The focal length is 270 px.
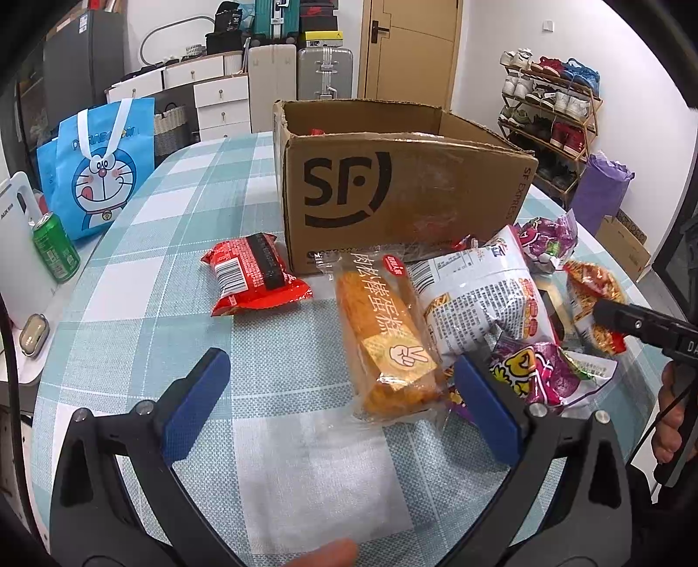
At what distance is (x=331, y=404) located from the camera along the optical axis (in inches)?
6.21

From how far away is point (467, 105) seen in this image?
2.107 m

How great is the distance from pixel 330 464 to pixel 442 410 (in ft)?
0.264

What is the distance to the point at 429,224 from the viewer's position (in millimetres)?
223

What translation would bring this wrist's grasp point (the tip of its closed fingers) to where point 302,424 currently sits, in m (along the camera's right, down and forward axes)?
(-0.024, 0.058, 0.016)

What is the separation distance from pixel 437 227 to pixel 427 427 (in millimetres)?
166

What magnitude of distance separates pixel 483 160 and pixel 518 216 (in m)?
0.238

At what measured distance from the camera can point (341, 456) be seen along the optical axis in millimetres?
133

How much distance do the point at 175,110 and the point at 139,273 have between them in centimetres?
216.3

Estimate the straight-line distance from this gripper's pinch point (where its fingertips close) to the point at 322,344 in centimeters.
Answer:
6.4

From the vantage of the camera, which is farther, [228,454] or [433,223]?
[433,223]

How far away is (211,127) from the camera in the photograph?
5.650 feet

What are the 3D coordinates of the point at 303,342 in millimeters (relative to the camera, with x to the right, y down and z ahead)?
(-28, 49, 191)

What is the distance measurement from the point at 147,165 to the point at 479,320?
70.4cm

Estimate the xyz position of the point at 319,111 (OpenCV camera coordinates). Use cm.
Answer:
(-2.8, -20.5, 29.3)

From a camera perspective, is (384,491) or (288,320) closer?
(384,491)

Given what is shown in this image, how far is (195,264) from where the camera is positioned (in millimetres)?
245

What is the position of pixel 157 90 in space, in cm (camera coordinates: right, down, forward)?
(-141.6, -141.7, 132.2)

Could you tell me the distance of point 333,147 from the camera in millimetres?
158

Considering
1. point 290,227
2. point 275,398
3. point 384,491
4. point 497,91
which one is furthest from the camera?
point 497,91

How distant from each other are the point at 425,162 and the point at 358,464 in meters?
0.207

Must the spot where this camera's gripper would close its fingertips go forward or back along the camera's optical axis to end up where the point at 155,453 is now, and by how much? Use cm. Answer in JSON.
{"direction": "back", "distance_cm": 8.7}

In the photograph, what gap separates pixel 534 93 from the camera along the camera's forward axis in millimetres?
1171

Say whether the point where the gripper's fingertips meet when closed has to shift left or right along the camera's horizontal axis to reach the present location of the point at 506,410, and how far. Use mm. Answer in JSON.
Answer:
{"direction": "right", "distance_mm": 50}

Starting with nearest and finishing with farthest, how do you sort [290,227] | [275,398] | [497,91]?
[275,398], [290,227], [497,91]

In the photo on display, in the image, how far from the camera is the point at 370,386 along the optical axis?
0.126 meters

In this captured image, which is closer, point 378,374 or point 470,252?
point 378,374
